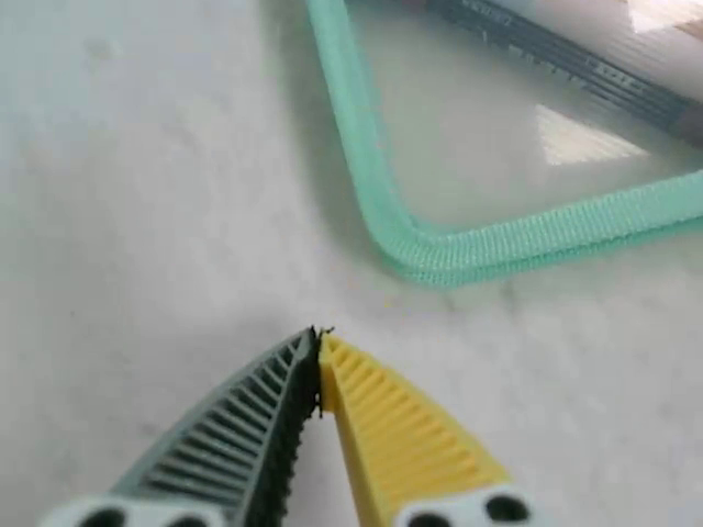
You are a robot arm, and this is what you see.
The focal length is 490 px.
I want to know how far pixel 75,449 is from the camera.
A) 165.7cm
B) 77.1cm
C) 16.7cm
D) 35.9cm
C
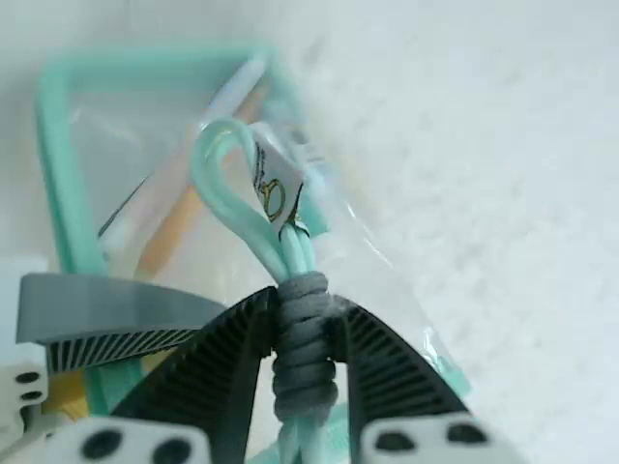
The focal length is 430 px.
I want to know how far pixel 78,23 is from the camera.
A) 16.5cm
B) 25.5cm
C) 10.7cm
B
